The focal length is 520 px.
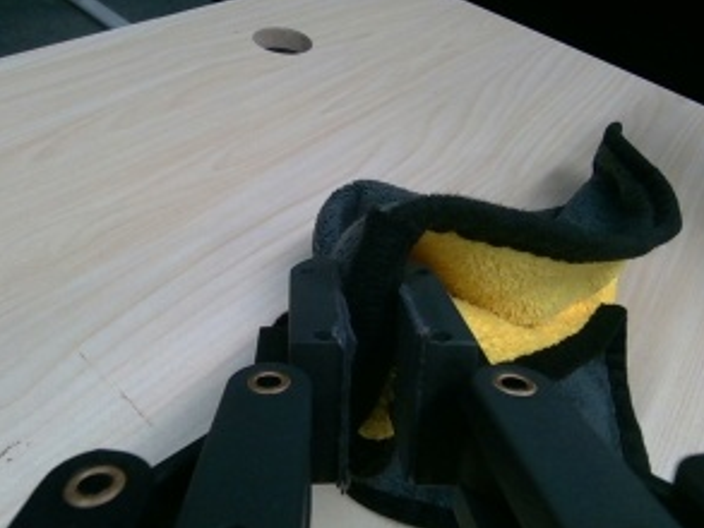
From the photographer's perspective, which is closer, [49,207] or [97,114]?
[49,207]

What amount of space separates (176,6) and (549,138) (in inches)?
79.35

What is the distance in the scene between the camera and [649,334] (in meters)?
0.28

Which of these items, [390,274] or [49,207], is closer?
[390,274]

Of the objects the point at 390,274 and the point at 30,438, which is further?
the point at 30,438

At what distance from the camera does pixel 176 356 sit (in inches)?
8.44

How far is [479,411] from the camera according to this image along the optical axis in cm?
6.8

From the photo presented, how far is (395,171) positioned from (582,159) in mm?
151

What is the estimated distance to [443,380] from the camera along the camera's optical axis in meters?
0.08

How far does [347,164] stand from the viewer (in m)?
0.33

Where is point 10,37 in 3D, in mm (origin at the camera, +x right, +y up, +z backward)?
(-1122, 748, -1622)

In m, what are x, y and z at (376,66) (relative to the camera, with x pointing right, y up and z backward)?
(0.019, 0.163, -0.430)

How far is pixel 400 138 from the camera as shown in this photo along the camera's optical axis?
364mm

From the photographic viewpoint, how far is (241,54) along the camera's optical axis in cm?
40.4

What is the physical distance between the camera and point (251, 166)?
0.31 metres

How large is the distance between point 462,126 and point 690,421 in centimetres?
23.6

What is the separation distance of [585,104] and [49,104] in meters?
0.41

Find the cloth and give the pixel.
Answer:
(524,274)
